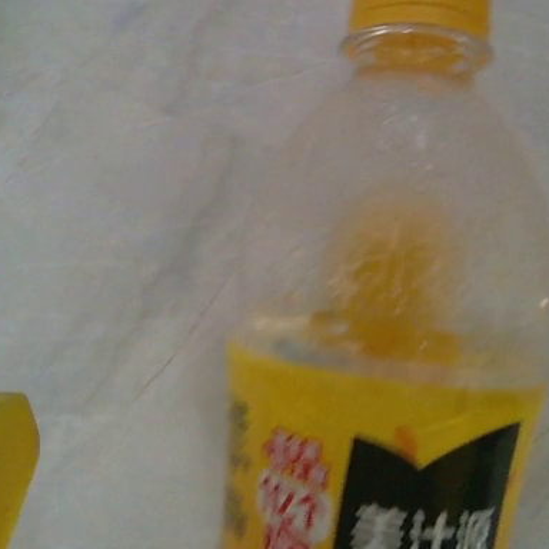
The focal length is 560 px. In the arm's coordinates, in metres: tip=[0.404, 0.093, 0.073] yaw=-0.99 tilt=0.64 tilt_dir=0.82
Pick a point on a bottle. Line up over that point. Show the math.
Bottle: pixel (386, 352)
Spot straight below the gripper: (305, 419)
Gap right in the picture ~ 0.014 m
Gap up in the picture ~ 0.011 m
Picture right, in the arm's axes = (cos(yaw), sin(yaw)) = (cos(-0.99), sin(-0.99)) = (0.549, -0.836)
Picture up, in the arm's axes = (-sin(yaw), cos(yaw)) = (0.836, 0.549)
Move = gap right * picture right + gap up * picture up = 0.014 * (0.549, -0.836) + 0.011 * (0.836, 0.549) = (0.017, -0.006) m
Goal = tip + move = (0.404, 0.093) + (0.017, -0.006) = (0.421, 0.087) m
Distance to move = sqrt(0.017**2 + (-0.006)**2) = 0.018 m
Lined up before the move (within 0.02 m)? 0.018 < 0.02, so yes
